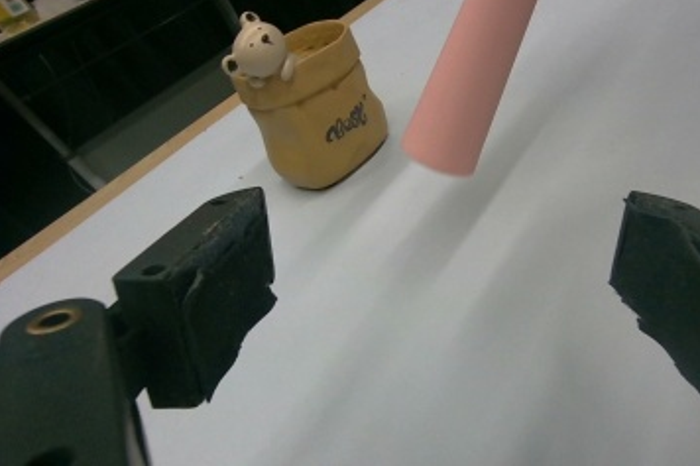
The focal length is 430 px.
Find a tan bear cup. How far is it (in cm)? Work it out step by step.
Pixel: (311, 103)
Edge pixels: (275, 25), (351, 174)
Apparent size = √((351 − 275)² + (174 − 25)²) = 167 px
Physical size ≈ 9.4 cm
Distance from the camera = focal length × physical size ÷ apparent size = 430 × 9.4 ÷ 167 = 24.2 cm
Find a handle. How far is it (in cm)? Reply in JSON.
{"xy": [468, 83], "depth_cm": 15.7}
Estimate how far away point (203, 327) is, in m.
0.07
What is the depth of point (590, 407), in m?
0.14
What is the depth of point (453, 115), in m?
0.16
